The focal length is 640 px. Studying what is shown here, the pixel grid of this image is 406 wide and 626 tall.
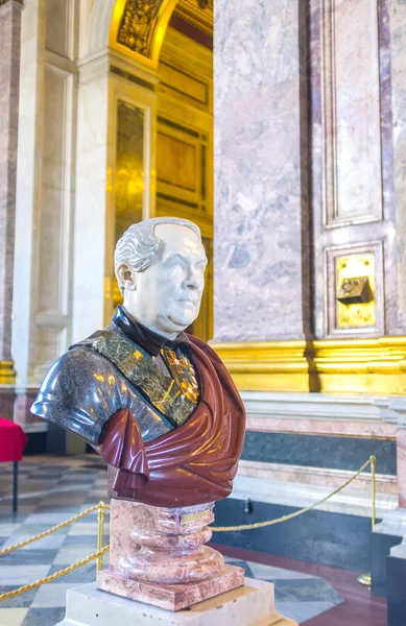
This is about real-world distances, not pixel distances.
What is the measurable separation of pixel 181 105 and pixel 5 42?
4.18 m

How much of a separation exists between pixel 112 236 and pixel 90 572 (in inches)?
260

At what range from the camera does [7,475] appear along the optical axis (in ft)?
25.9

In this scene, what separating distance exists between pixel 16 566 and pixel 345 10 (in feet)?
15.6

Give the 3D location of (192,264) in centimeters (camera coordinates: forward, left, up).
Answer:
(205, 3, 16)

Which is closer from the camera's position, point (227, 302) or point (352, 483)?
point (352, 483)

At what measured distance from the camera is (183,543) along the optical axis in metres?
2.02

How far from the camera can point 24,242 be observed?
1006cm

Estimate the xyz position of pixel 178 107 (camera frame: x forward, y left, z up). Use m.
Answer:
(13.57, 0.51, 4.34)

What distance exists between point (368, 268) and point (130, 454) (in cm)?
336

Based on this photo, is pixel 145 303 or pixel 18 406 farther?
pixel 18 406

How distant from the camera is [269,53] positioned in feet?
17.5

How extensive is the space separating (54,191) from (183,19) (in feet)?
17.7

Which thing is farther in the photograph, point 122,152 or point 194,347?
point 122,152

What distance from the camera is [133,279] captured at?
210 centimetres

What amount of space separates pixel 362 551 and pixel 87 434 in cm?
286

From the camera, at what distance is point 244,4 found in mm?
5500

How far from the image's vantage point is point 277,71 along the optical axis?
5277 millimetres

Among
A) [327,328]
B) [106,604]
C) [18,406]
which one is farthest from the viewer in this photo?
[18,406]

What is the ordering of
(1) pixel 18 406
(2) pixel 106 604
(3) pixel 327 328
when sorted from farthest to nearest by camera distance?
(1) pixel 18 406, (3) pixel 327 328, (2) pixel 106 604

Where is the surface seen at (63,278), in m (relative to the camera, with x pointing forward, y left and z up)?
(10.25, 2.24, 0.56)

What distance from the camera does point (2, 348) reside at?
10.0 m

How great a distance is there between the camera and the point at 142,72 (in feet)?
34.9
